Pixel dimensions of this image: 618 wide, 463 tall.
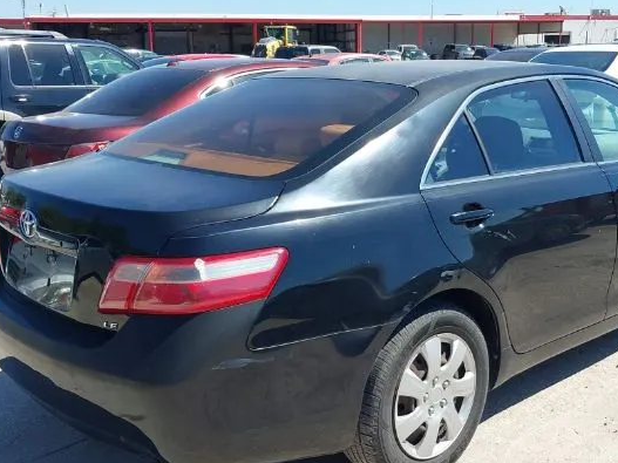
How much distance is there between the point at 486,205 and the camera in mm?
3230

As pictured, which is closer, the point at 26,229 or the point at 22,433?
the point at 26,229

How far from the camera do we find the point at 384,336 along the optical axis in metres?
2.83

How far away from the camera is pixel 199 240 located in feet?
8.40

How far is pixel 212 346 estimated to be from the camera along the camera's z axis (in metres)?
2.52

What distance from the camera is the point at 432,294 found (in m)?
2.95

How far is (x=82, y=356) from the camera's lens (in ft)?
8.81

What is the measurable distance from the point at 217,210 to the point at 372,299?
62 centimetres

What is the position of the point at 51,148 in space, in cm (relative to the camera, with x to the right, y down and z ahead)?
(-181, -59, 579)

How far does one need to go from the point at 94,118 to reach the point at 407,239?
3923 millimetres

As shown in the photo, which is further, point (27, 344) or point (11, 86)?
point (11, 86)

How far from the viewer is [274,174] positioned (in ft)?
9.68

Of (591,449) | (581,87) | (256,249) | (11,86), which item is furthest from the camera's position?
(11,86)

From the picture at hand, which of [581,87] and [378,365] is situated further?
[581,87]

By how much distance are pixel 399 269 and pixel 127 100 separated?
166 inches

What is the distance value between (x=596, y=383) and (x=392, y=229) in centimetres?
179

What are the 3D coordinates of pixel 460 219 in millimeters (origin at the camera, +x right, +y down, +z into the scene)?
(593, -46, 3104)

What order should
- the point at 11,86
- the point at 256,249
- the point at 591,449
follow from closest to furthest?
the point at 256,249
the point at 591,449
the point at 11,86

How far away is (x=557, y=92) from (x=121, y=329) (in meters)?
2.42

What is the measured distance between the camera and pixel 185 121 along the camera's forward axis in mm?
3863

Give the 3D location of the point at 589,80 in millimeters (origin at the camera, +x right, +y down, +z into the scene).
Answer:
(1477, -798, 4111)

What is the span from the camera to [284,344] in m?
2.62

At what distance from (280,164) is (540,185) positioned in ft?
4.00
